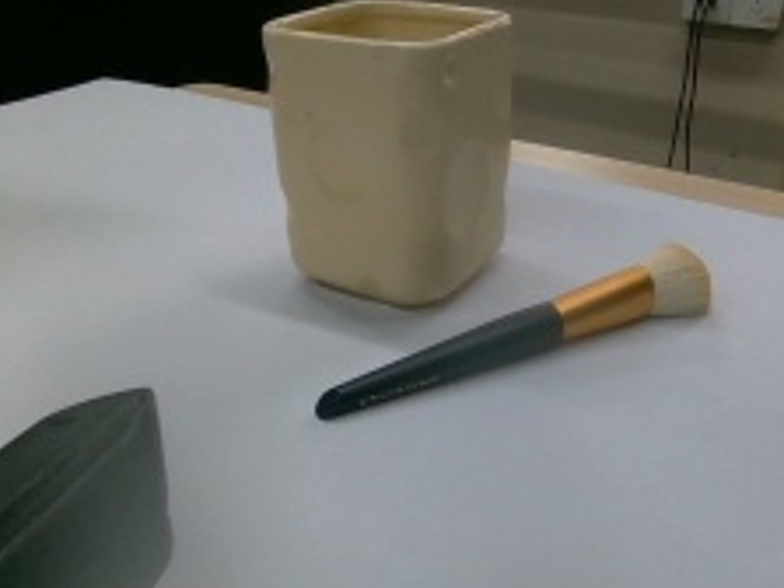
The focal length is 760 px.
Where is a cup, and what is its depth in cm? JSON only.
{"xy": [390, 68], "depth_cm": 26.5}
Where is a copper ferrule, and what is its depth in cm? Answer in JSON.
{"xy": [610, 302], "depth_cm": 30.4}
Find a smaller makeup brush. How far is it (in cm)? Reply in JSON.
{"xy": [663, 285], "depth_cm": 31.2}
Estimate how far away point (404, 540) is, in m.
0.219
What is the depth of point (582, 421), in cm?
26.3
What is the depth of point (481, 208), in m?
0.326
